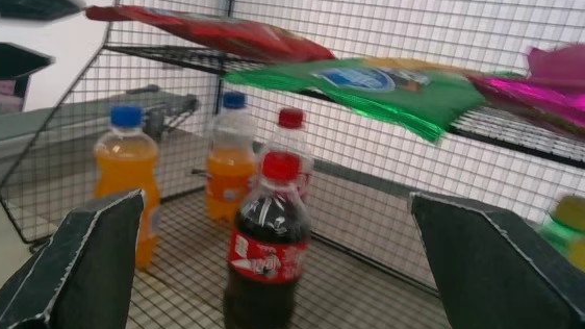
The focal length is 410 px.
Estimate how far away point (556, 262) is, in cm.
6.5
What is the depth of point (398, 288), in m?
0.407
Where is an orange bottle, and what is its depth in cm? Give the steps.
Pixel: (125, 152)
Edge pixels: (96, 187), (156, 186)
Size in the image = √((156 − 96)² + (187 − 186)²) = 60 px
Physical size ≈ 5.5 cm
Distance from the camera = focal length × physical size ÷ size in the image = 410 × 5.5 ÷ 60 = 37.6 cm
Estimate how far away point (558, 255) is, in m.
0.066
